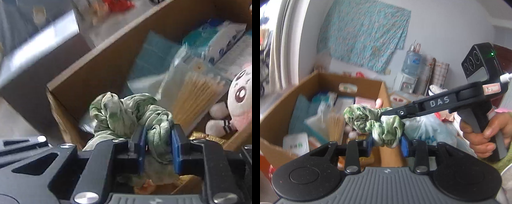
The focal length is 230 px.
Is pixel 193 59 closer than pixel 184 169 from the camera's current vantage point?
No

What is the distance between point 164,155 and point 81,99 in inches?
12.22

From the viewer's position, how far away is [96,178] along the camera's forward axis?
71 mm

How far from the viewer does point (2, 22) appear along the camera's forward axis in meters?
2.038

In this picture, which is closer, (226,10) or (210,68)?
(210,68)

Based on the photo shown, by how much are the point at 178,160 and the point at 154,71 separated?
0.322 m

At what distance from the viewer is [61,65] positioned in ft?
4.026

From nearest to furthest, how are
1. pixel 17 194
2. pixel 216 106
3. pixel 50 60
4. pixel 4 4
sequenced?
pixel 17 194
pixel 216 106
pixel 50 60
pixel 4 4

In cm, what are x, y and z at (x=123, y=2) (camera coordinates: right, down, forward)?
(-4.4, -94.3, 211.0)

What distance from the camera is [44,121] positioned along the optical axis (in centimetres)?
140.7

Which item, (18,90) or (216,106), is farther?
(18,90)

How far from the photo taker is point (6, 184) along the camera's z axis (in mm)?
62

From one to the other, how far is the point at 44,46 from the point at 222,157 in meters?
1.262

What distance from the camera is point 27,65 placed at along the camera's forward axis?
1.173 metres

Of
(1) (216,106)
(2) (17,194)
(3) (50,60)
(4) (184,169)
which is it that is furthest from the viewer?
(3) (50,60)

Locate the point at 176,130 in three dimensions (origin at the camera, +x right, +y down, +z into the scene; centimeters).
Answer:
(2.5, 1.5, 11.7)

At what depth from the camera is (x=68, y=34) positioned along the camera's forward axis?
3.770ft

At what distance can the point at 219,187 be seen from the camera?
62 mm

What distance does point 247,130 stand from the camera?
18.4 centimetres

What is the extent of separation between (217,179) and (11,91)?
134.4cm

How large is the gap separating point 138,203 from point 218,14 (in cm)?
50.5

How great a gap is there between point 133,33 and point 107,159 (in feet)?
1.182

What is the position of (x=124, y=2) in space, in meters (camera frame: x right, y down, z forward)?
(-0.026, -0.942, 2.107)
